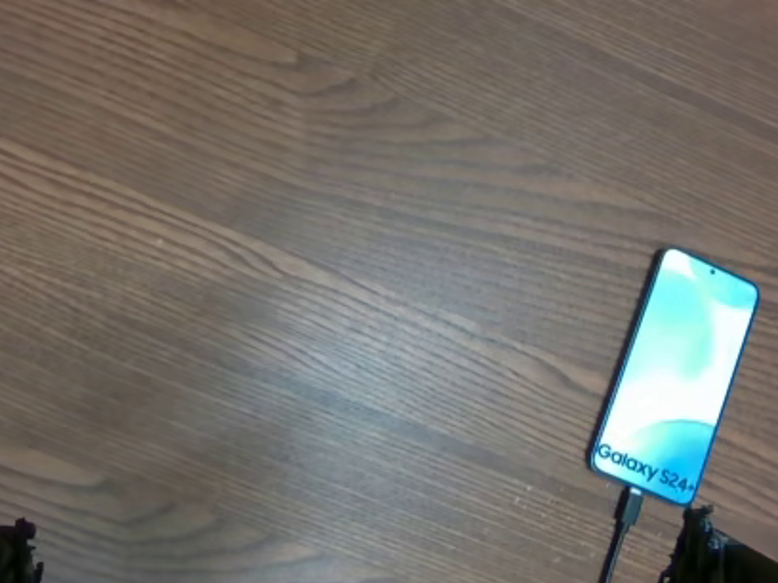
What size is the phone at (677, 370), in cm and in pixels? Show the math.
Real size ≈ 15.4 cm
Endpoints: (639, 486), (712, 266)
Apparent size = √((712 - 639)² + (486 - 266)²) = 232 px
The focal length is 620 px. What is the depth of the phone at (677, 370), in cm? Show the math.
Distance from the camera = focal length · real size / apparent size = 620 · 15.4 / 232 = 41.2 cm
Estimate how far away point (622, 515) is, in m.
0.391
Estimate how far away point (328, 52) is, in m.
0.392
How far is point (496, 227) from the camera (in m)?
0.398
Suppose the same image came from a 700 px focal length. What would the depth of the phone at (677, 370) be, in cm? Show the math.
Distance from the camera = focal length · real size / apparent size = 700 · 15.4 / 232 = 46.5 cm
